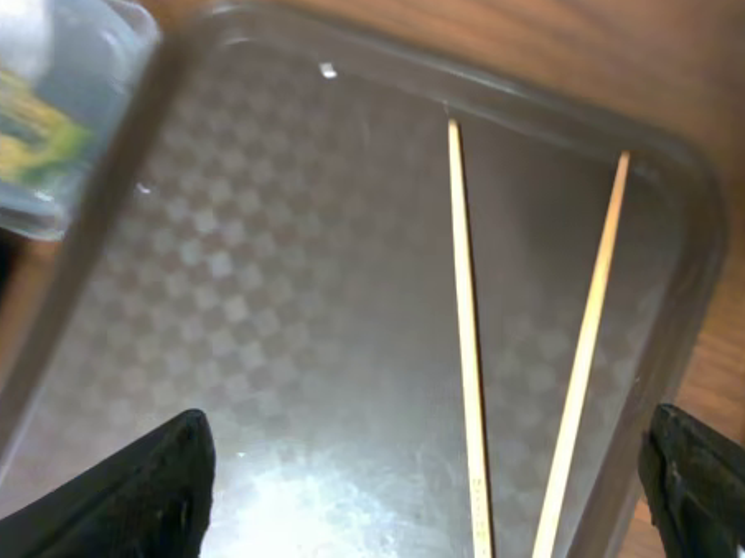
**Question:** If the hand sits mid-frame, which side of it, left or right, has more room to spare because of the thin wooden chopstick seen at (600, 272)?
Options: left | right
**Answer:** left

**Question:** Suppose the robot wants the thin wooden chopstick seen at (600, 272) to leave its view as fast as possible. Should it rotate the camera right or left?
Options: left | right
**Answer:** left

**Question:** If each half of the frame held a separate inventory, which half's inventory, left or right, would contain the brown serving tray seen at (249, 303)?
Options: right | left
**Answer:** left

